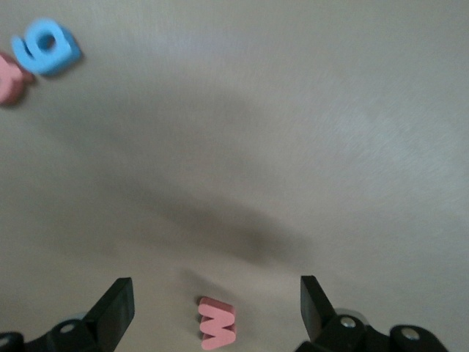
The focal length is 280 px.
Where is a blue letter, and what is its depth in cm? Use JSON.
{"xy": [47, 45], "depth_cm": 16.6}
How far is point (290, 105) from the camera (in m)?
0.165
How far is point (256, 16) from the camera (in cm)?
15.8
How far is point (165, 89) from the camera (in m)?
0.169
